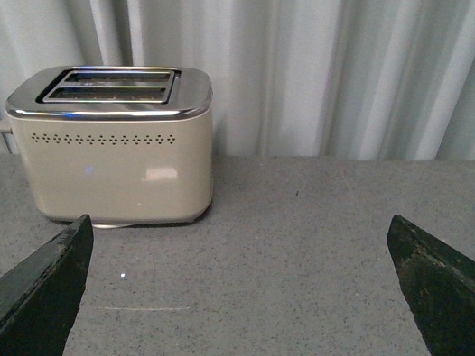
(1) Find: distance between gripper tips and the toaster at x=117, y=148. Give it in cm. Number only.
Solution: 33.5
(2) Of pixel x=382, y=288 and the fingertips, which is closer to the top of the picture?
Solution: the fingertips
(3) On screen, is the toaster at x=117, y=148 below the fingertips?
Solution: no
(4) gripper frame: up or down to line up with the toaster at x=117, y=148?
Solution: down
